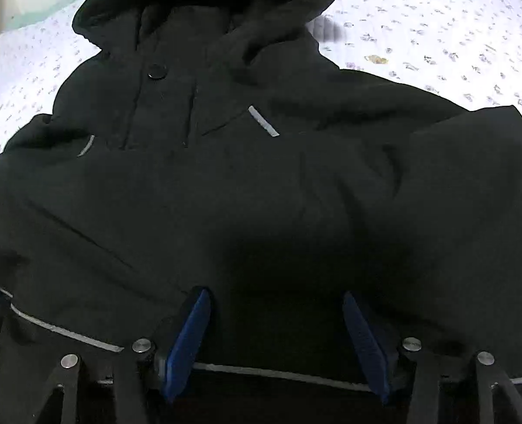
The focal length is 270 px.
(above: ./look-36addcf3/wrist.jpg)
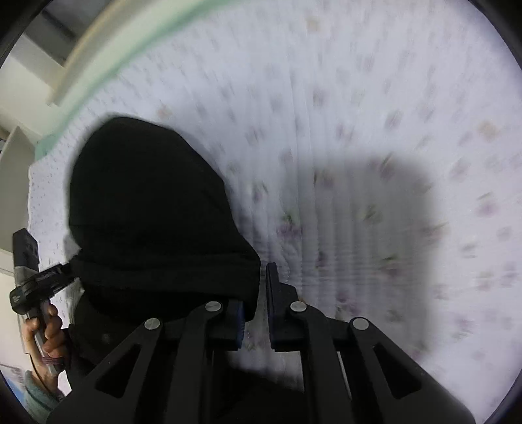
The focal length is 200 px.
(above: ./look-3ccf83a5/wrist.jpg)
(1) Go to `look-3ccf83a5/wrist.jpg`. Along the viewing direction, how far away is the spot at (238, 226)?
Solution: Approximately 13.8cm.
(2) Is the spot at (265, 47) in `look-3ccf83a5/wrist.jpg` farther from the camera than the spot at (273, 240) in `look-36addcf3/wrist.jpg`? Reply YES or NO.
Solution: YES.
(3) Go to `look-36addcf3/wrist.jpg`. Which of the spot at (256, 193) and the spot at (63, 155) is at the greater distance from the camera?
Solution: The spot at (63, 155).
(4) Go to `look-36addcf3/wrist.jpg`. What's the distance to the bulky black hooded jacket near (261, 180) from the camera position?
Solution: Approximately 13.1cm.
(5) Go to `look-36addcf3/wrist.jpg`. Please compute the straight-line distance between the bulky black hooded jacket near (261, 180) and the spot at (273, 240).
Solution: Approximately 3.0cm.
